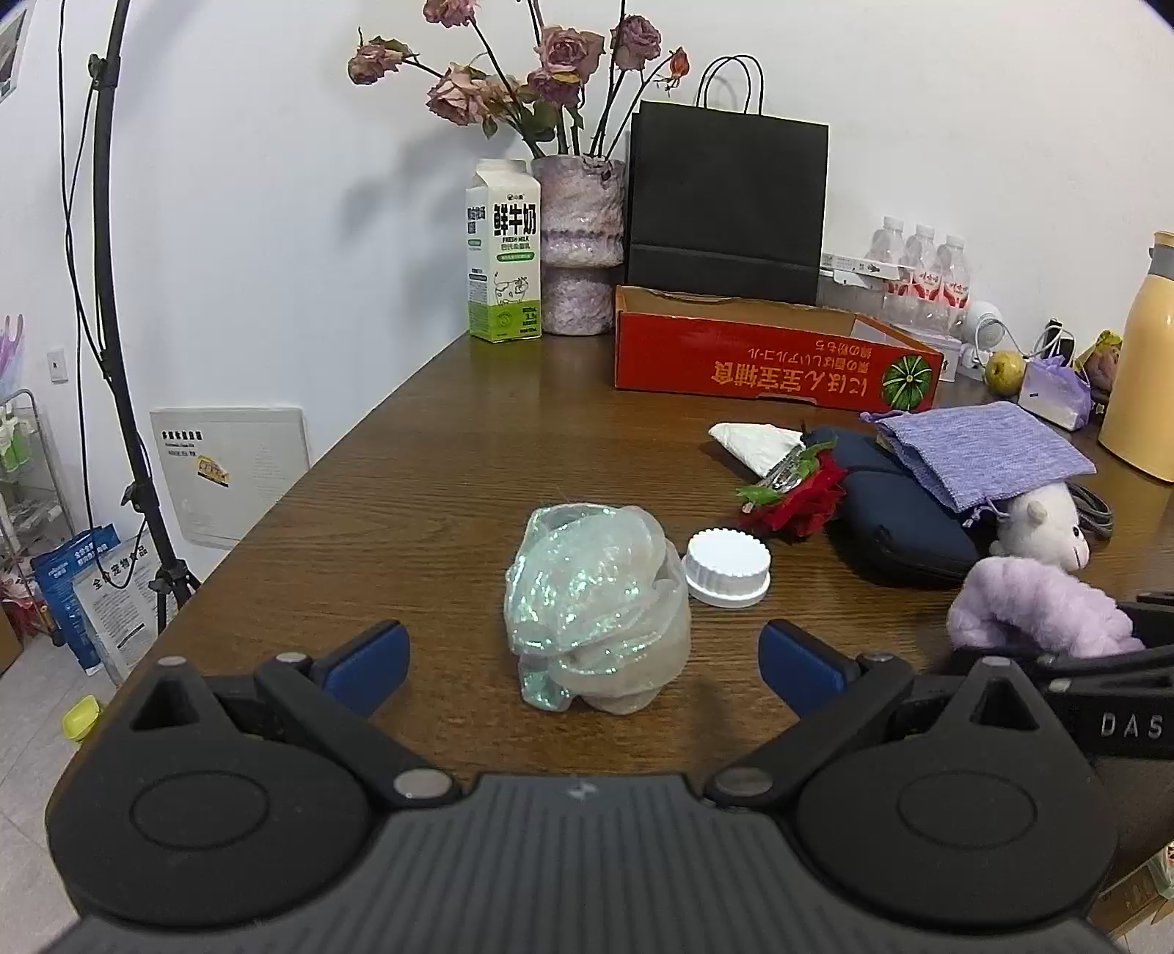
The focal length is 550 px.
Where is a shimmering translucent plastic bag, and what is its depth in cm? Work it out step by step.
Position in the image: (596, 594)
Edge pixels: (504, 608), (688, 608)
Span in pixels = 688 - 504 = 184 px
True span ≈ 5.5 cm
Distance = focal length · true span / span in pixels = 550 · 5.5 / 184 = 16.4 cm
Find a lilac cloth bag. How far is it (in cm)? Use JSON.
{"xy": [988, 452], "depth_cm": 26.0}
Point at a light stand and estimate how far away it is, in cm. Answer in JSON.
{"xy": [173, 577], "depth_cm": 60.7}
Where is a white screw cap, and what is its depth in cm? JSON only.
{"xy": [727, 564], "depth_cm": 22.4}
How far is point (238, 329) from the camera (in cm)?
82.2
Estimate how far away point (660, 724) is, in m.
0.169
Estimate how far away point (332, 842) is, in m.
0.045
